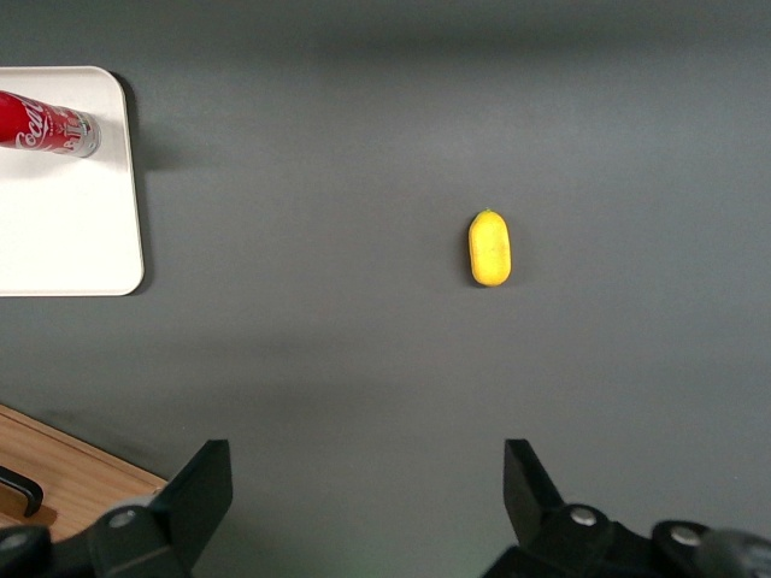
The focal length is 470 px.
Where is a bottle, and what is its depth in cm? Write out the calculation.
Position in the image: (46, 125)
Edge pixels: (45, 151), (52, 105)
Span in pixels = √((52 - 45)² + (151 - 105)²) = 47 px
Physical span ≈ 5.0 cm
Depth = focal length · physical span / span in pixels = 470 · 5.0 / 47 = 50.0 cm
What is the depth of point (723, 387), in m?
0.602
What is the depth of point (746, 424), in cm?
61.2
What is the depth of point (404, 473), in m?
0.626
